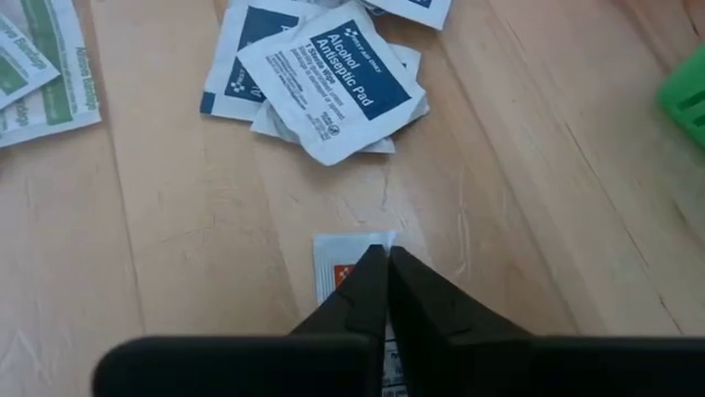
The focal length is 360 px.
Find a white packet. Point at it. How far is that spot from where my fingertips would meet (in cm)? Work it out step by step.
Where the fingertips would meet: pixel (387, 258), depth ≈ 10.9 cm
White packet: pixel (336, 83), depth ≈ 12.0 cm
Forward = object depth - fingertip depth = 12.0 - 10.9 = 1.1 cm
Right of the fingertips ≈ -1.6 cm
Down from the fingertips ≈ -5.7 cm
Total distance = sqrt(forward^2 + right^2 + down^2) = sqrt(1.1^2 + (-1.6)^2 + (-5.7)^2) = 6.0 cm
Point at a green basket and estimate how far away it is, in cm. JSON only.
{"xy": [681, 93], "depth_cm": 12.1}
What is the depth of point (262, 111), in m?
0.118
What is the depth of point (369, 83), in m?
0.122
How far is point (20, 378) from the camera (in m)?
0.100
